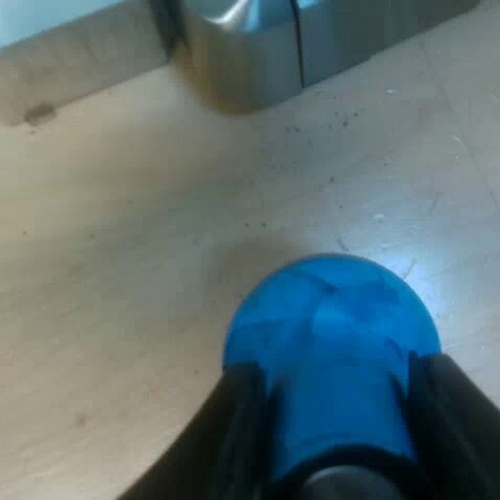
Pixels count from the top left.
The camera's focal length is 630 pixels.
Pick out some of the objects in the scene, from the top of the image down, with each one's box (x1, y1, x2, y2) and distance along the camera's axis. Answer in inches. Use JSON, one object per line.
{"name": "metal block", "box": [181, 0, 303, 111], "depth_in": 6.2}
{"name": "metal block", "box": [293, 0, 479, 85], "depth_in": 6.6}

